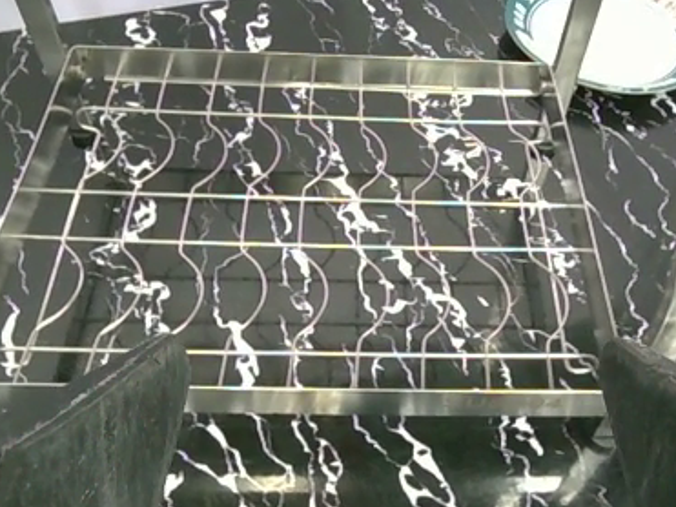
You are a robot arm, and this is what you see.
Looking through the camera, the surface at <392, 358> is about 47.1 cm away.
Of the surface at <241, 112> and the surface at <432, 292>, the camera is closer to the surface at <432, 292>.
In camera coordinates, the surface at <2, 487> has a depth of 8.2 cm.
